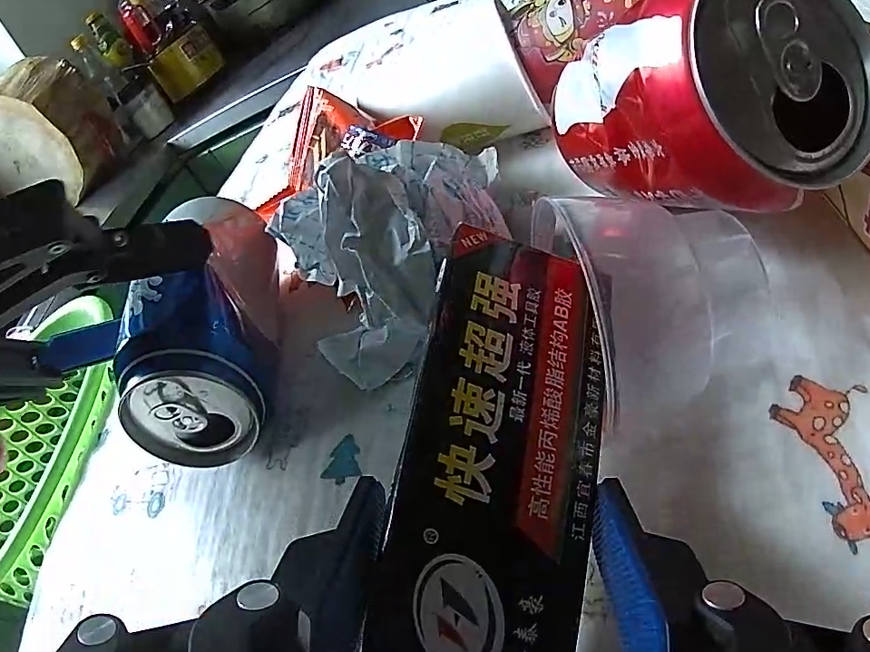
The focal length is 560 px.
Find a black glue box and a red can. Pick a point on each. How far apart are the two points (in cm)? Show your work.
Black glue box: pixel (486, 497), depth ≈ 10.8 cm
Red can: pixel (722, 89), depth ≈ 9.3 cm
Offset in the image plane ≈ 9.2 cm
Depth offset = 10.8 - 9.3 = 1.5 cm
Total distance = √(offset in the image plane² + depth offset²) = √(9.2² + 1.5²) = 9.3 cm
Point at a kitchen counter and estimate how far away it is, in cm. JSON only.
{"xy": [268, 80], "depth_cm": 65.4}
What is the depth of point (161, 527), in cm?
20.0
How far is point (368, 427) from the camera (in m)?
0.189
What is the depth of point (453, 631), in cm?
9.3
